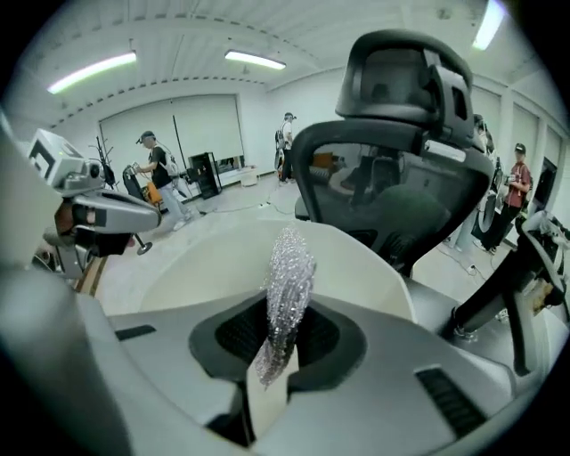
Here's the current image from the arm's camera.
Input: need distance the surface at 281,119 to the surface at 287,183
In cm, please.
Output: 210
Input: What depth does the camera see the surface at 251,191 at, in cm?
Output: 308
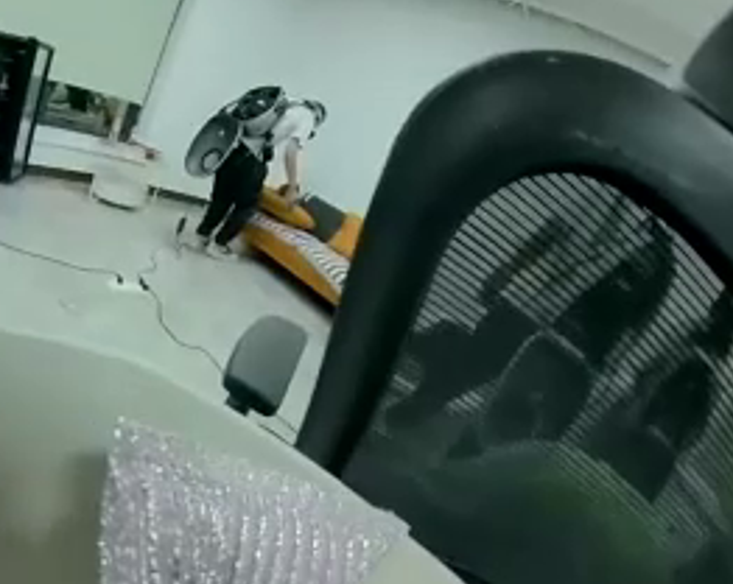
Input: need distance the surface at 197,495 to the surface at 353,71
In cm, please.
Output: 418
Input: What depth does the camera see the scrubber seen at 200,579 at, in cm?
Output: 7
